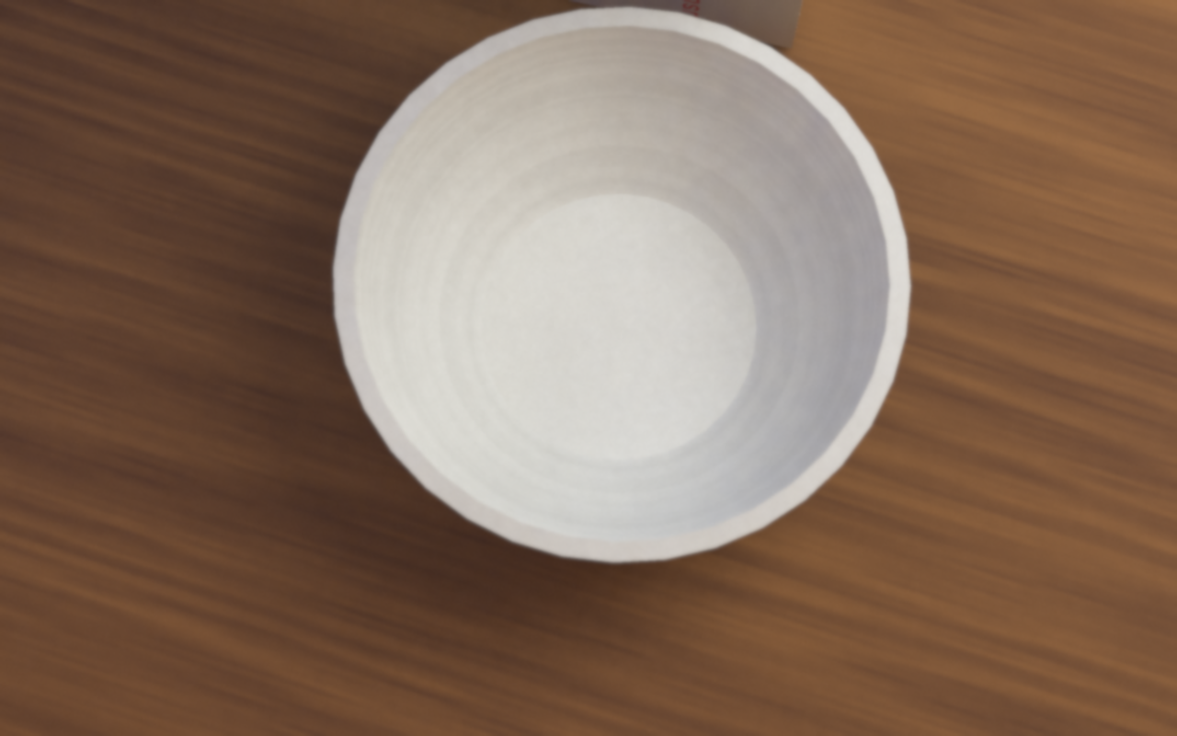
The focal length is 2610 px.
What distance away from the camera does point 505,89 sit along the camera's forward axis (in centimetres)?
40.6

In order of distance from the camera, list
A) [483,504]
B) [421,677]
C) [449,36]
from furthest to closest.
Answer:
[449,36] > [421,677] > [483,504]

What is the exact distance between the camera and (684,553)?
38.0 cm

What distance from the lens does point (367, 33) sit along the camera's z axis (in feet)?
1.42

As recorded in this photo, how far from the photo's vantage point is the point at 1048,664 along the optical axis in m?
0.41

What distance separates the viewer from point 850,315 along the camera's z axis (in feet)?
1.32

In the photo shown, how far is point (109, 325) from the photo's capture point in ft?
1.38

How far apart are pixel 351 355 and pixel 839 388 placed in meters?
0.07

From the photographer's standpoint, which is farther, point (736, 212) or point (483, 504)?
point (736, 212)

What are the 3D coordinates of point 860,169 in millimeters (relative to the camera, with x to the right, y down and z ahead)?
(41, -30, 394)

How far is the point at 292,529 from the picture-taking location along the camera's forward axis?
412 mm

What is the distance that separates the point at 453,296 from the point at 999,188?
0.09 metres

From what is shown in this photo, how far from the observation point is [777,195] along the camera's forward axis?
413 millimetres

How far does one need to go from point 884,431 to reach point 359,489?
84 millimetres

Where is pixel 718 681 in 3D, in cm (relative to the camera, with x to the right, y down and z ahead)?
(2.0, 4.9, 40.7)

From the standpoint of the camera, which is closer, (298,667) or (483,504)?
(483,504)

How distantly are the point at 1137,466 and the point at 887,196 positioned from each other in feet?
0.21
